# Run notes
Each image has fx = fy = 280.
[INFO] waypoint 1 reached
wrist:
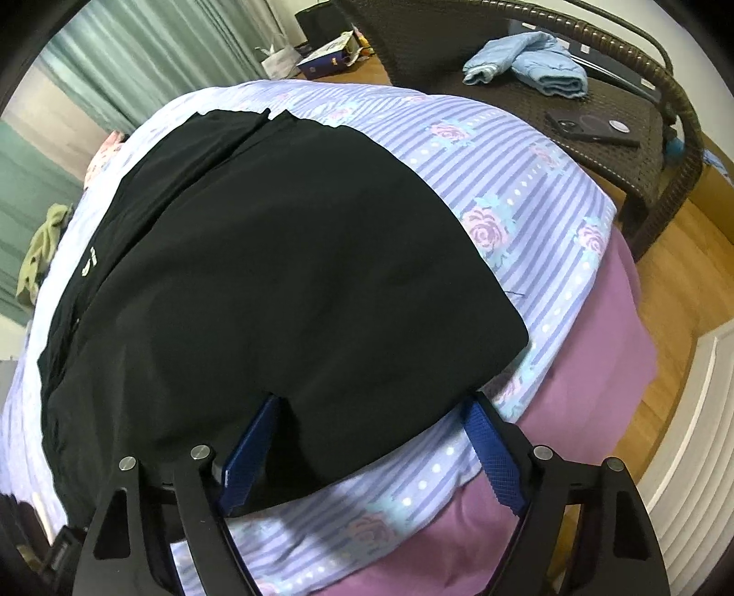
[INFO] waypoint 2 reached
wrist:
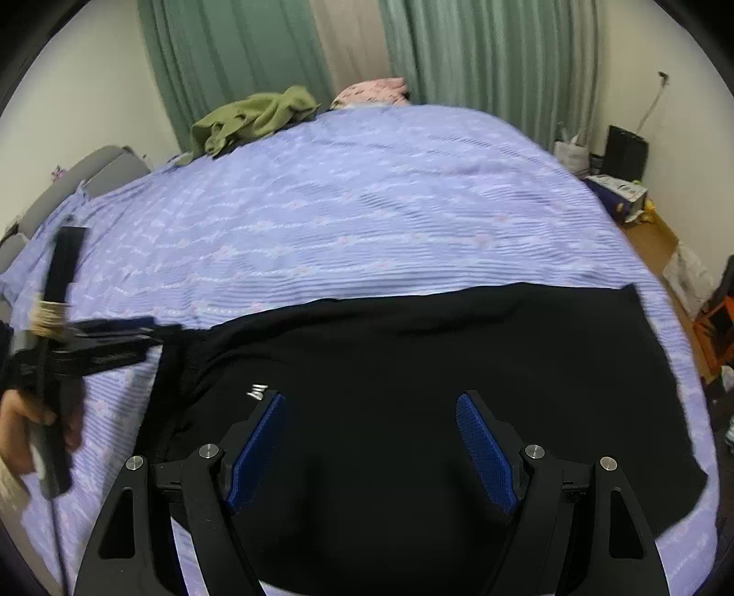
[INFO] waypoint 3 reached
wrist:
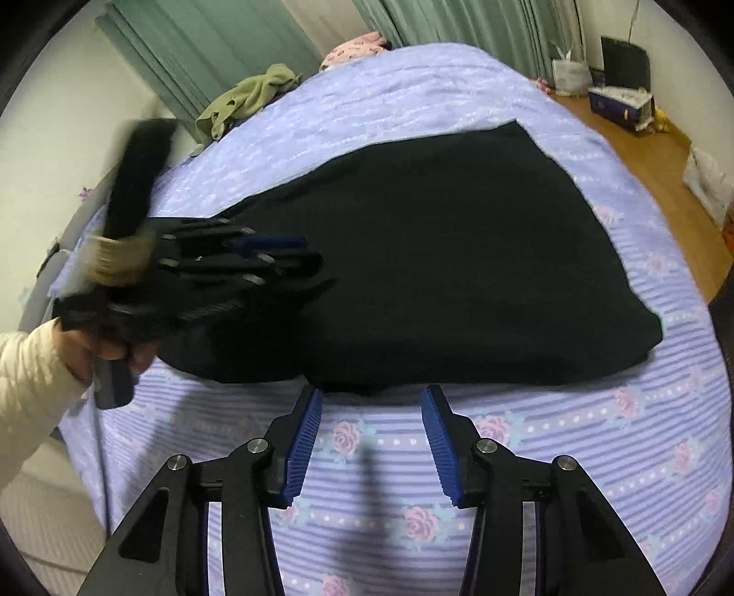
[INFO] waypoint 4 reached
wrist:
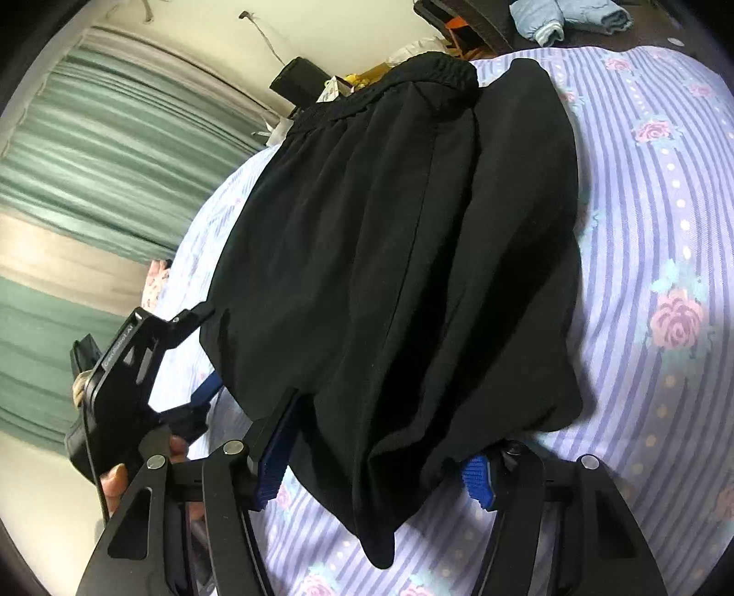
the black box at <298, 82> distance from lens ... 147.4 centimeters.
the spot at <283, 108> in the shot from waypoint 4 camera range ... 181.8 centimeters.
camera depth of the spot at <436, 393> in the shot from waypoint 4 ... 7.9 centimeters.
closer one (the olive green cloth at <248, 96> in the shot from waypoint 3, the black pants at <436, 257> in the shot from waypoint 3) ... The black pants.
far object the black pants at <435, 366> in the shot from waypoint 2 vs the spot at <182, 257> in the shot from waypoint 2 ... The spot at <182, 257> in the shot from waypoint 2.
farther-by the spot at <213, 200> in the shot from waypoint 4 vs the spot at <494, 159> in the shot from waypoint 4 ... 61.2 centimeters.
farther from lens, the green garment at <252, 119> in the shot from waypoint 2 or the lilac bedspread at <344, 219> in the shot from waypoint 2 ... The green garment.
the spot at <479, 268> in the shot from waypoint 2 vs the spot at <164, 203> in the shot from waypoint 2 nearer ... The spot at <479, 268> in the shot from waypoint 2.
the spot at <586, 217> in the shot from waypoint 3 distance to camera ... 16.4 centimeters.
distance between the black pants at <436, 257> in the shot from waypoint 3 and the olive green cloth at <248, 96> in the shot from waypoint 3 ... 131.3 centimeters.
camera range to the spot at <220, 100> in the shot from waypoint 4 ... 148.4 centimeters.
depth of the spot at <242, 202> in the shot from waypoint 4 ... 39.9 centimeters.
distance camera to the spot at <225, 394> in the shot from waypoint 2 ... 21.3 centimeters.
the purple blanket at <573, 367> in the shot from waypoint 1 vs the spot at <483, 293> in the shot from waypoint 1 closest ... The spot at <483, 293> in the shot from waypoint 1.
